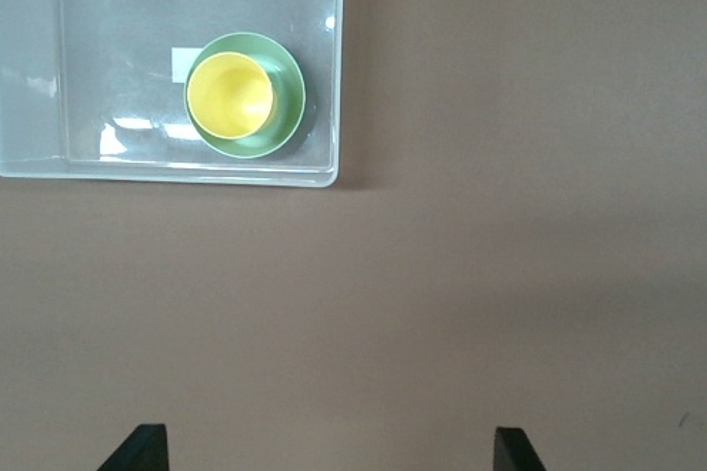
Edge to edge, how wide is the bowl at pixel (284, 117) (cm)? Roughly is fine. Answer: About 11 cm
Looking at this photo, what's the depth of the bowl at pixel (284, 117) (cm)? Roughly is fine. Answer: About 53 cm
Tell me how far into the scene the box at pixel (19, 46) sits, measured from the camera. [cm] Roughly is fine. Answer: About 54 cm
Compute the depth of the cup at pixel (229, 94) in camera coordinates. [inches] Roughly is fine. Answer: About 20 in
